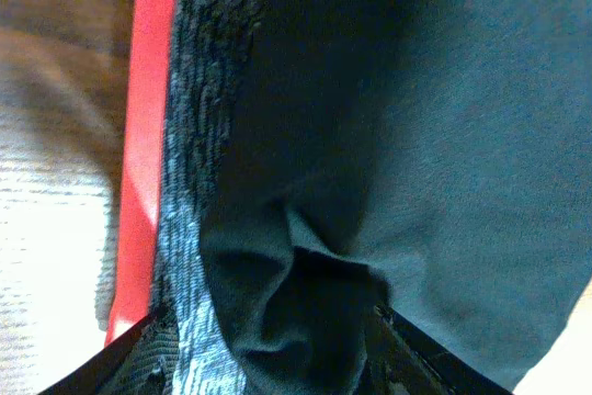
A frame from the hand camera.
Q: Would you say the red strip at (147, 60) is left or right of the gripper? Format: JSON
A: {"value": "left"}
Q: How far forward, along the gripper's axis, is the red strip at (147, 60) from the tips of the jaws? Measure in inches. Round it. Format: JSON
A: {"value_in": 1}
